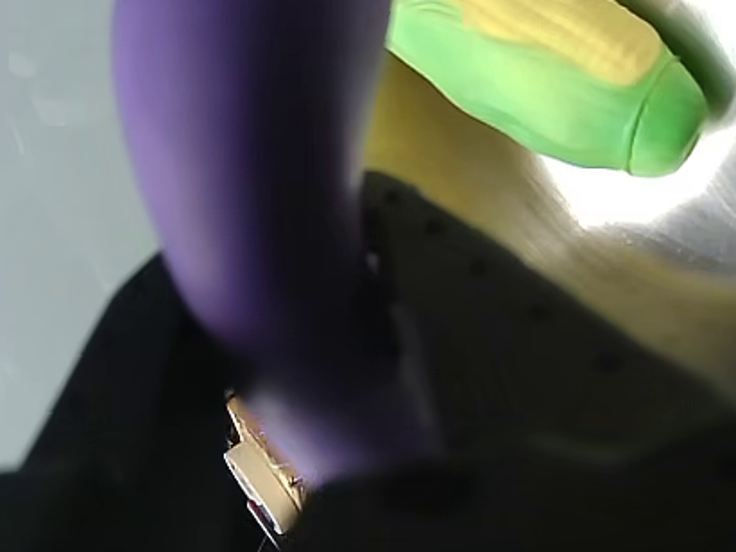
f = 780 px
Prompt: how far is it the point at (2, 163) to the point at (702, 34)
Answer in mm.
Response: 378 millimeters

Prompt: How far is the point at (520, 60) from the point at (36, 167) (mm)?
Response: 329 millimeters

Prompt: distance the point at (29, 327) and the point at (701, 43)
Answer in mm.
Response: 433 millimeters

Prompt: Quick sanity check: the point at (29, 327) more than 340 millimeters out from the camera? (yes/no)
Response: yes

Prompt: Compute the depth of the point at (36, 167) in camera coordinates. Answer in mm.
Response: 426 millimeters

Prompt: Tell me how much more distant the point at (2, 163) is than the point at (701, 43). Answer in mm.
Response: 211 millimeters

